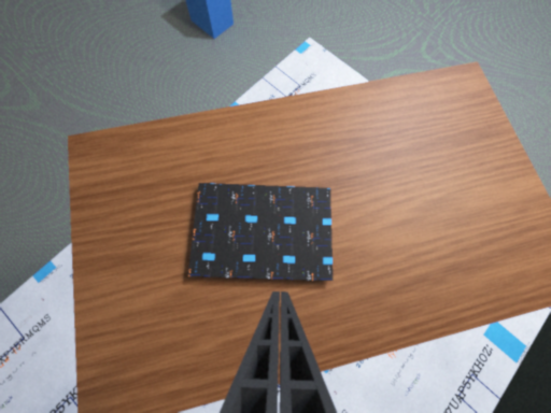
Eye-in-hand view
distance point 364,123 and the book at 262,232
Tell me briefly.
That's roughly 23.8 centimeters.

Point 521,91 is how far from the camera? Tell me briefly.
The depth is 138.4 centimeters.

Has the book at 262,232 got more than 20 centimeters of space between it and the camera? Yes or no?
Yes.

What is the true 3D distance from point 6,58 to point 521,91? Tell me briefly.
About 260.0 centimeters, straight-line.

In terms of depth, which comes first from the camera: point 286,37 or point 479,141? Tell me briefly.
Point 479,141, it seems.

Work out how far point 74,43 is from the camera's viewpoint. Tell me briefly.
I'd estimate 137.5 centimeters.

Could you estimate how far point 320,70 is from the camera? Tell me briefly.
Close to 44.8 centimeters.

